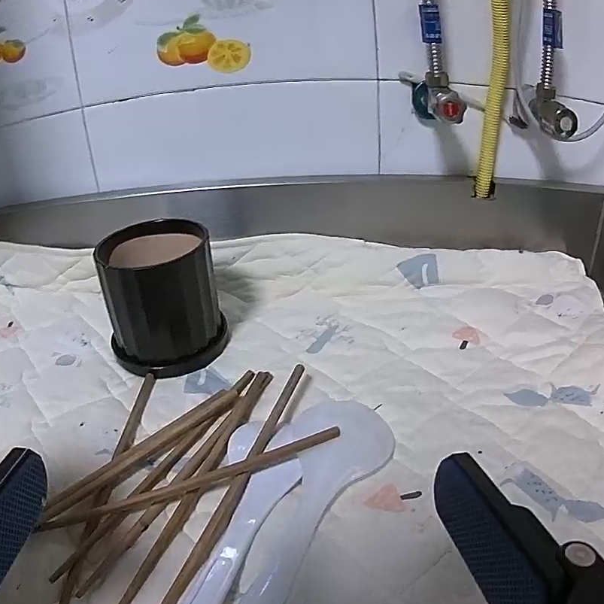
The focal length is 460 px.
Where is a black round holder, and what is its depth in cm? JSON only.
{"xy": [153, 268], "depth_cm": 35.4}
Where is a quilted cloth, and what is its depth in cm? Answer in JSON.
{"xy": [500, 357], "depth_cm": 36.8}
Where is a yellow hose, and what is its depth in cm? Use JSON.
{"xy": [496, 17], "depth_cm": 33.4}
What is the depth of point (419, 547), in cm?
24.0
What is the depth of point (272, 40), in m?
0.414
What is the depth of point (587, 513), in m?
0.226
